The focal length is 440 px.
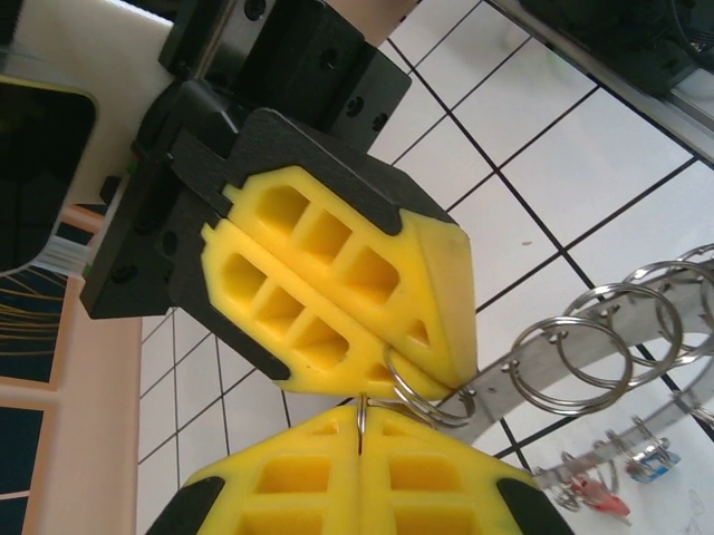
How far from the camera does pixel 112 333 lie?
0.76 meters

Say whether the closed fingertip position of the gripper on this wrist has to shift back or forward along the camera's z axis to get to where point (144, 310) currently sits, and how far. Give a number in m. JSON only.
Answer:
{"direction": "forward", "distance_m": 0.036}

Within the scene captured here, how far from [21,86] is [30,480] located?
2.153 feet

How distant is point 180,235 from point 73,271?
31.23 inches

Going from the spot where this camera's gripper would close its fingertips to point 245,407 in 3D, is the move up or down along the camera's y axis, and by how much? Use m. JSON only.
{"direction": "down", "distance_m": 0.120}

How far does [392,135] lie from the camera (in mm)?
489

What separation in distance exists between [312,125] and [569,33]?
1.137 ft

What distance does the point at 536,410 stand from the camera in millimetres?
293

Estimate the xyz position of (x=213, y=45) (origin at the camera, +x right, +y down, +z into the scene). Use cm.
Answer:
(-3.3, -5.3, 10.4)

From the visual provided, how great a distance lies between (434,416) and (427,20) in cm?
53.9

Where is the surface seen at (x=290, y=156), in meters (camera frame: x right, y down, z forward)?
(-0.013, -0.024, 0.092)

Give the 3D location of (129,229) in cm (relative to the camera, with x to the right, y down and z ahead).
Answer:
(-5.6, -1.0, 11.0)

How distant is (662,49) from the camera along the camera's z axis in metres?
0.31

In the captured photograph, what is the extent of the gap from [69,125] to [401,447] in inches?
3.35

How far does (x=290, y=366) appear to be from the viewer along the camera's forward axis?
0.330ft

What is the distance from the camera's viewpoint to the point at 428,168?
43.4 cm

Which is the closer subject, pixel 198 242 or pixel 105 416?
pixel 198 242

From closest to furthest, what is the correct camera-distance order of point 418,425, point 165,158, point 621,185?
point 418,425
point 165,158
point 621,185

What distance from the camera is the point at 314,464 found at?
7.2 cm

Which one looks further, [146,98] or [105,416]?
[105,416]

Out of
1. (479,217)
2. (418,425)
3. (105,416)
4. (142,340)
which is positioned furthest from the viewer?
(142,340)

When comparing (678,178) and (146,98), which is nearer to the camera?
(146,98)

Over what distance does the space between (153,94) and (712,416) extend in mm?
297

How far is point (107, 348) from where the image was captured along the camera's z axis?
28.76 inches

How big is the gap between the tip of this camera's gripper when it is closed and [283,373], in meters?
0.02

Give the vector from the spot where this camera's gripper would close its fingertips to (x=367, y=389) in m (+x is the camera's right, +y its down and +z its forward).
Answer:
(0.001, -0.008, 0.003)

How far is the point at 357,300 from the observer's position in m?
0.09
